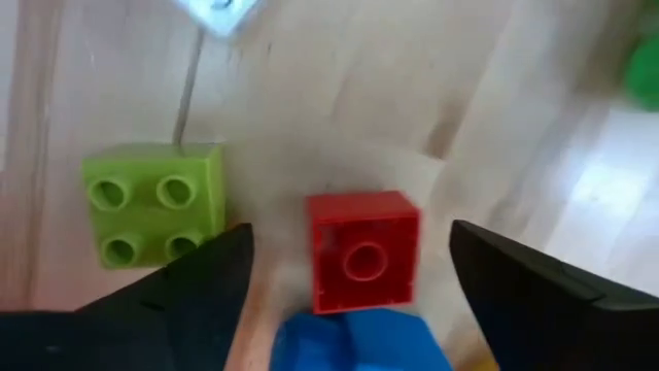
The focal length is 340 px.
Operator: If the photo were mistakenly rotated 180 degrees and then flipped top-to-bottom, which side of centre would the green block @ (154, 184) be on, left or right? Answer in JSON.
Robot: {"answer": "right"}
Operator: From the viewpoint of someone looking back toward the camera, is the red block @ (365, 223) left of the green block @ (154, 184)? Answer in JSON.
Robot: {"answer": "yes"}
